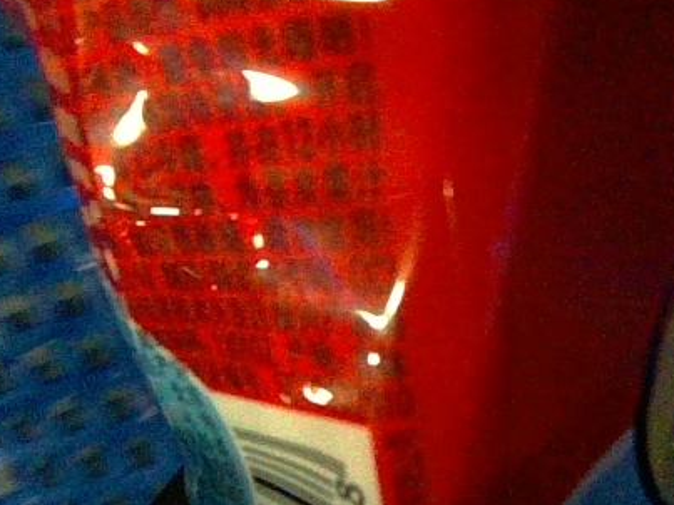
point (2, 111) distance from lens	11 cm
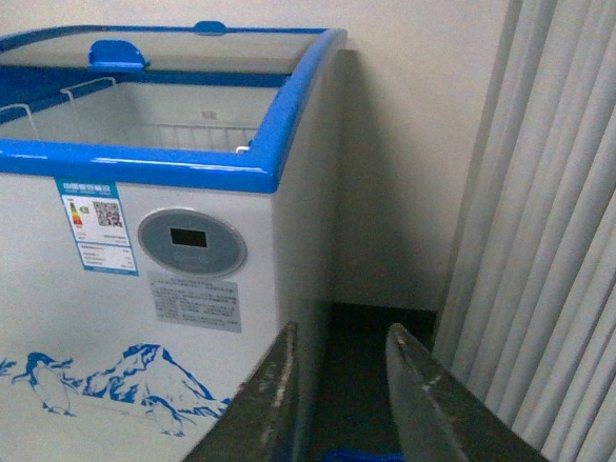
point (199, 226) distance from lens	40 cm
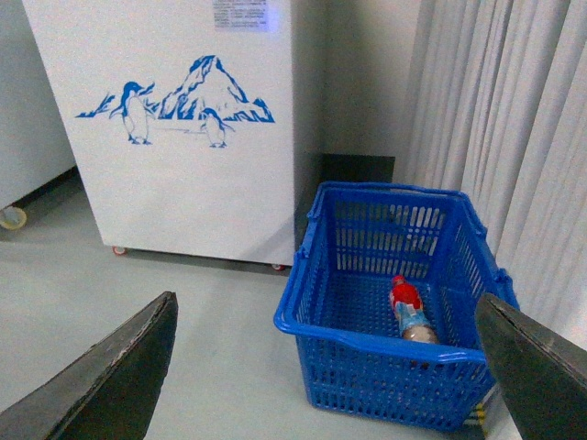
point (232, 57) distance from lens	65 cm
